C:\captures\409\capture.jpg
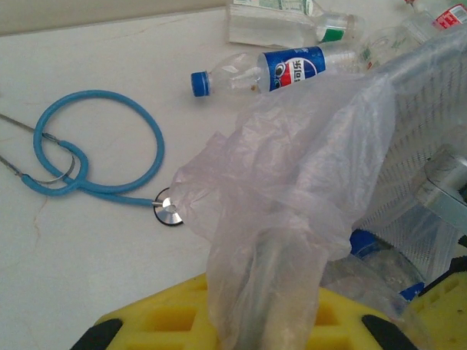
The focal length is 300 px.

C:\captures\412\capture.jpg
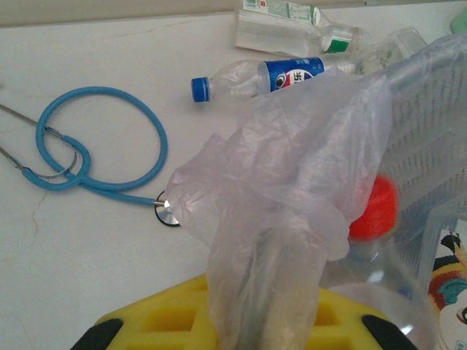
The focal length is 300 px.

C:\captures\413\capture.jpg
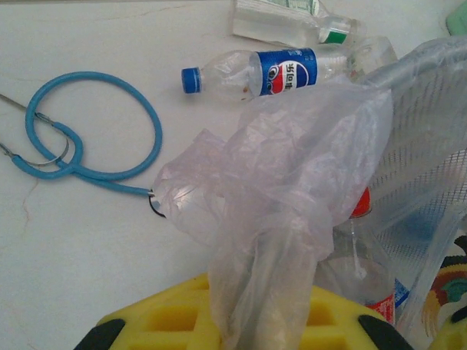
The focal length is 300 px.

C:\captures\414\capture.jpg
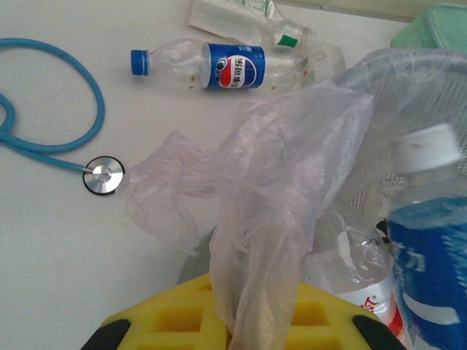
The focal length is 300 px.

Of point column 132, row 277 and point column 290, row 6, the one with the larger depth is point column 290, row 6.
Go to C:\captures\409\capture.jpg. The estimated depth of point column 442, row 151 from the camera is 11cm.
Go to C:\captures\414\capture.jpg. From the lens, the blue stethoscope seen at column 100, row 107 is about 37cm away.
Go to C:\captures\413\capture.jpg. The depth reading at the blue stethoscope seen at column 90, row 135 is 36cm.
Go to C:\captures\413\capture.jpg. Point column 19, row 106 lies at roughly 35cm from the camera.
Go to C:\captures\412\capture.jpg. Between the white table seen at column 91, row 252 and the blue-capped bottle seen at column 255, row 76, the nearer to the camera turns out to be the white table.
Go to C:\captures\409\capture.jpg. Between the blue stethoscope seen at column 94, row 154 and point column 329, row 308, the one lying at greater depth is the blue stethoscope seen at column 94, row 154.
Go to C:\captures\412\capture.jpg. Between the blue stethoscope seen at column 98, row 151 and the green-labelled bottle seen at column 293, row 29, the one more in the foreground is the blue stethoscope.
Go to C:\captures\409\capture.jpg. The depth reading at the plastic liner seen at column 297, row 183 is 8cm.
